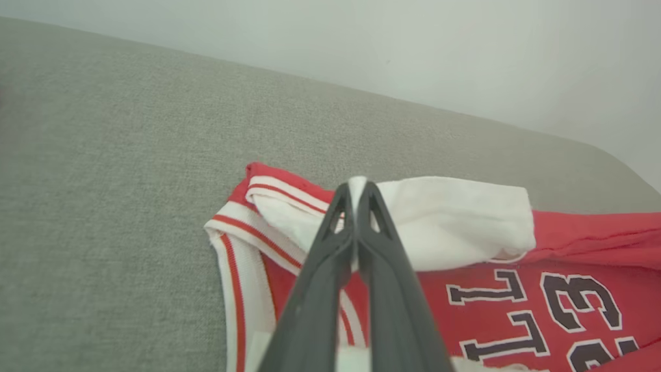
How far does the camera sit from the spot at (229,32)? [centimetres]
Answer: 47.2 centimetres from the camera.
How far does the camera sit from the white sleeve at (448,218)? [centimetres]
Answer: 14.7 centimetres from the camera.
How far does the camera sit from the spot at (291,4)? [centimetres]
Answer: 45.9 centimetres from the camera.
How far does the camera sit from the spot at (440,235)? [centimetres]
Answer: 14.8 centimetres from the camera.
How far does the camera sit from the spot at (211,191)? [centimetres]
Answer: 20.0 centimetres from the camera.
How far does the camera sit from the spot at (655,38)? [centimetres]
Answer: 57.8 centimetres from the camera.
